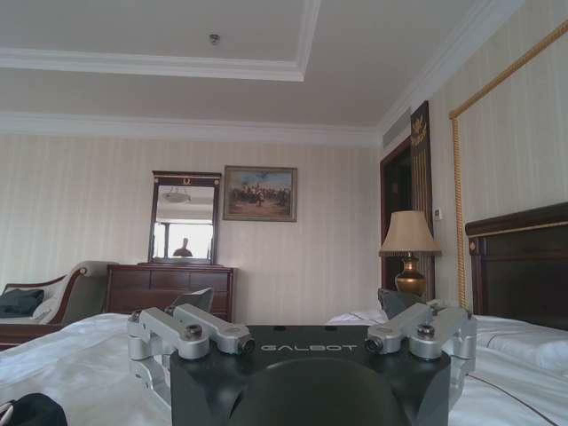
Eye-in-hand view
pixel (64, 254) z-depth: 365.2 cm
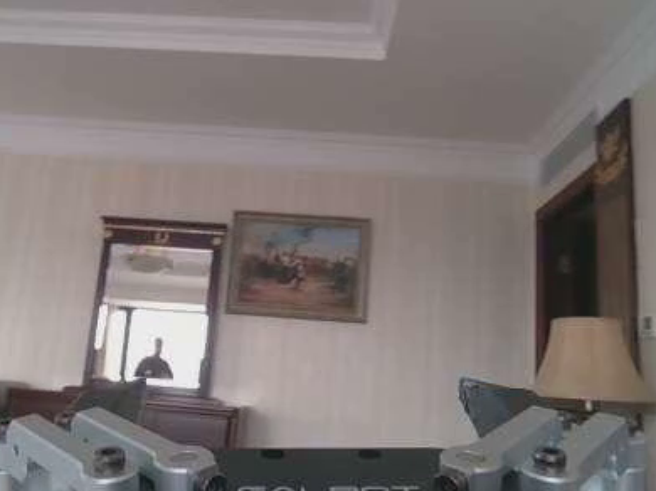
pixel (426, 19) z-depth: 273.7 cm
